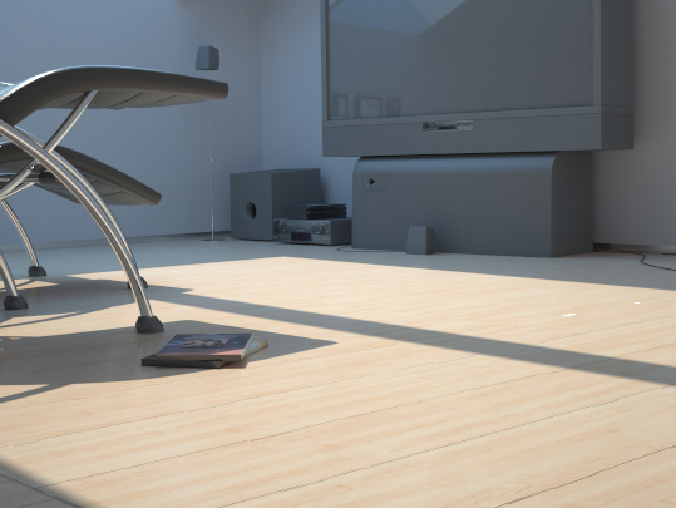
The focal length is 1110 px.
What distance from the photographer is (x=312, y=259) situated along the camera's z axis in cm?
531

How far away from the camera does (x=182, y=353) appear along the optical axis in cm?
246

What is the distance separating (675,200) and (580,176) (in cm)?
45

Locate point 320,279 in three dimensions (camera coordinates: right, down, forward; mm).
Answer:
(-69, 97, 4346)

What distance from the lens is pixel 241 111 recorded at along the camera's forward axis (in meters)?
7.20

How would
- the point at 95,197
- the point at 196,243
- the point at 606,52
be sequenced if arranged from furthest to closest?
the point at 196,243 > the point at 606,52 > the point at 95,197

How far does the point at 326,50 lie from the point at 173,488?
4741 mm

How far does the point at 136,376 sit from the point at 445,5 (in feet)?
11.9

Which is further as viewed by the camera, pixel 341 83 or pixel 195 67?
pixel 195 67

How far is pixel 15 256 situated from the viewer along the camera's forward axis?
5780 mm

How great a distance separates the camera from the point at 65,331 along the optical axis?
3015 millimetres

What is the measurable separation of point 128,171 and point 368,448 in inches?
203

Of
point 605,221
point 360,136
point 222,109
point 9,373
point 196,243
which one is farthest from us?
point 222,109

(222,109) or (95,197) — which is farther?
(222,109)

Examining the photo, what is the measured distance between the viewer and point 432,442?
5.75ft

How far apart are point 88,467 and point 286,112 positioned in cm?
564

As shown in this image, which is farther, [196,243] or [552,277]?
[196,243]

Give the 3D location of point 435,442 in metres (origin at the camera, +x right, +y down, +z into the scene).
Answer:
(0.15, 0.29, 1.75)

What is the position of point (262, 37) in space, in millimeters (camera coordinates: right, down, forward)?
(-495, -1426, 7263)

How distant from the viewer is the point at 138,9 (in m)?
6.63

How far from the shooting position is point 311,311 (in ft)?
11.0

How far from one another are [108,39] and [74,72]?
12.5ft

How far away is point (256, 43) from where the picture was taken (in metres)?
7.26
